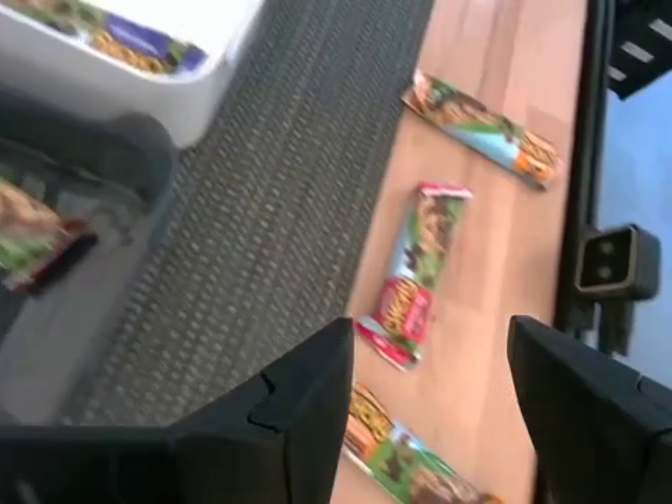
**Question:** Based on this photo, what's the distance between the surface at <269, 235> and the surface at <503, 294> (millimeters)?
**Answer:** About 164 millimeters, straight-line.

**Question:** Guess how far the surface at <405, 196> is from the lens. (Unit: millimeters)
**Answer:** 302 millimeters, roughly.

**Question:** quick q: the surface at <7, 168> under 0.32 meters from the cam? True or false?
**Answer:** true

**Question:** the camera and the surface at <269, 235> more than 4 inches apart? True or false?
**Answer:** true

